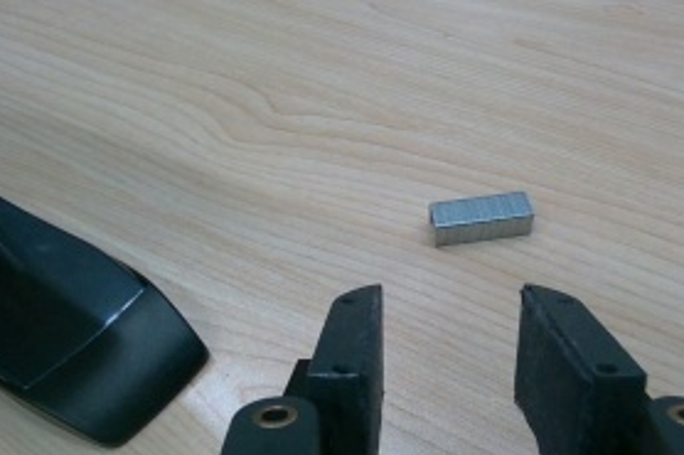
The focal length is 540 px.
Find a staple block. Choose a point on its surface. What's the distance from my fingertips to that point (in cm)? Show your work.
Where the fingertips would meet: at (449, 325), depth ≈ 11.2 cm
Staple block: at (483, 217), depth ≈ 18.3 cm
Forward = object depth - fingertip depth = 18.3 - 11.2 = 7.1 cm
Right of the fingertips ≈ 1.7 cm
Down from the fingertips ≈ -3.3 cm
Total distance = sqrt(forward^2 + right^2 + down^2) = sqrt(7.1^2 + 1.7^2 + (-3.3)^2) = 8.0 cm
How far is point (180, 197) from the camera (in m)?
0.212
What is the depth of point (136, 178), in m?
0.222
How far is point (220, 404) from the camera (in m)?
0.156
